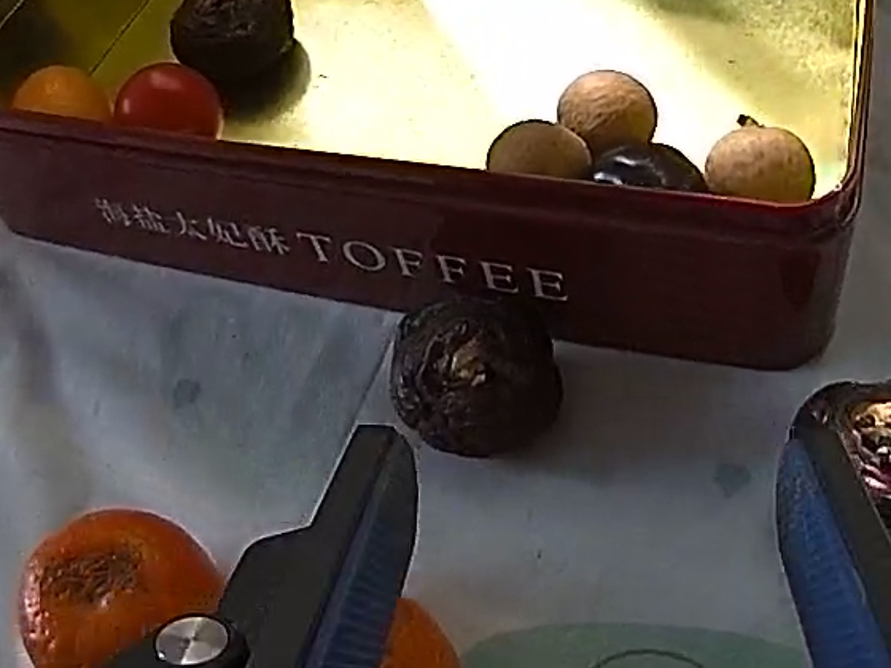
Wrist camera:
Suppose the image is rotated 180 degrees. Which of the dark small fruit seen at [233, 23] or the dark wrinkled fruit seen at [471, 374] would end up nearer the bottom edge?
the dark small fruit
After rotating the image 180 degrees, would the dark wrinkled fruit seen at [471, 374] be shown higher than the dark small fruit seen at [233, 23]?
yes
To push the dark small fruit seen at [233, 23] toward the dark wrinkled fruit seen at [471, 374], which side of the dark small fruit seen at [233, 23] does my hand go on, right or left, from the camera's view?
left
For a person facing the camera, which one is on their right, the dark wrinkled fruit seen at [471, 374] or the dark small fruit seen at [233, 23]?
the dark small fruit
